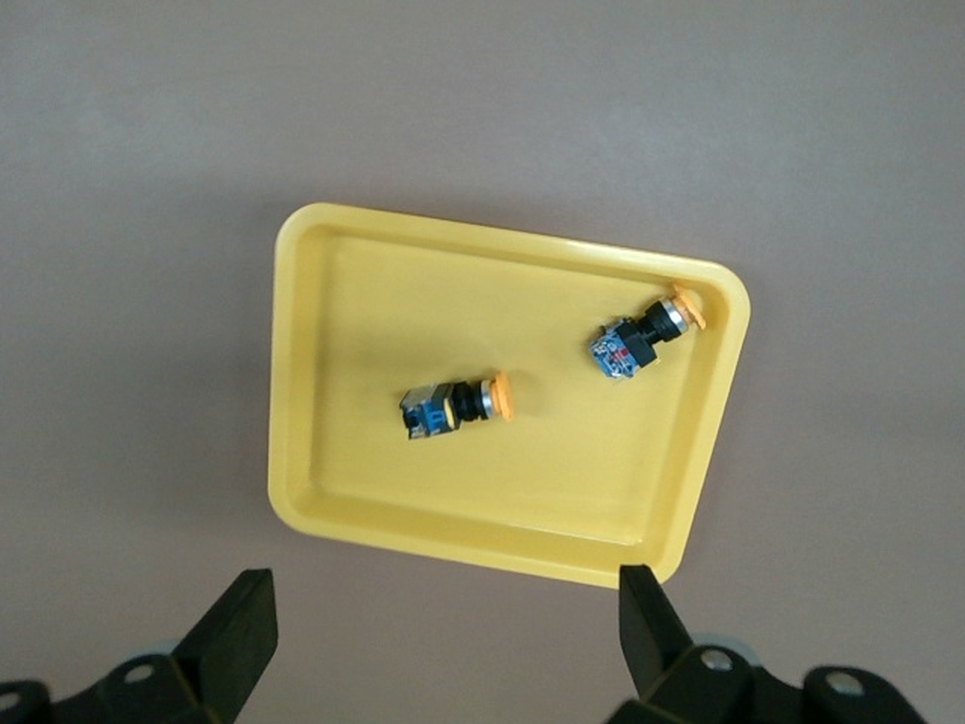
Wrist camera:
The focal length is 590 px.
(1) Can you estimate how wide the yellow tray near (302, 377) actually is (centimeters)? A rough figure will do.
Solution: 33cm
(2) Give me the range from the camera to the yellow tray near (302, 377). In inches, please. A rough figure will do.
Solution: 18in
